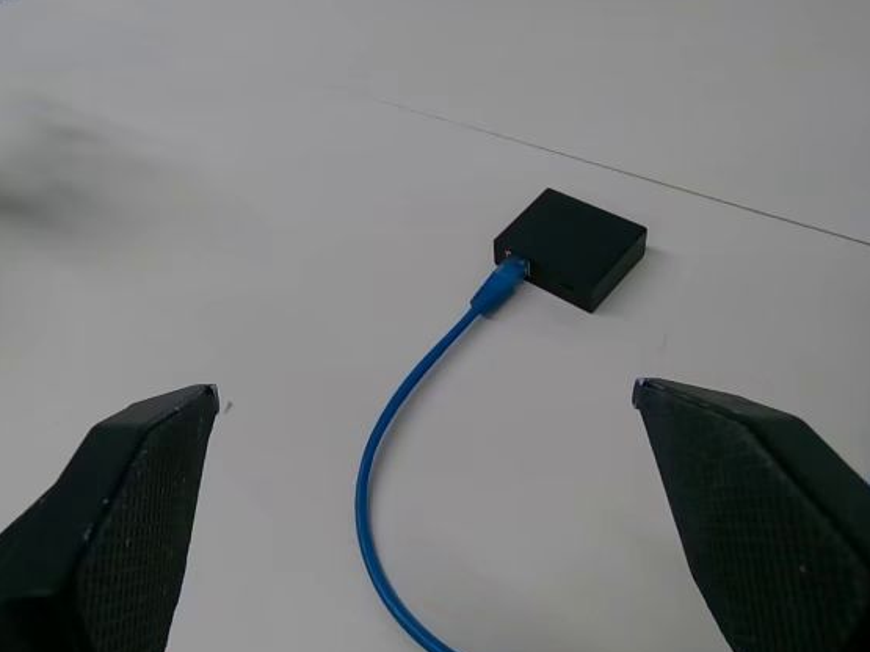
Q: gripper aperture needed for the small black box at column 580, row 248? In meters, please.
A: 0.05 m
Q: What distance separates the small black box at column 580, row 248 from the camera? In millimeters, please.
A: 267 mm
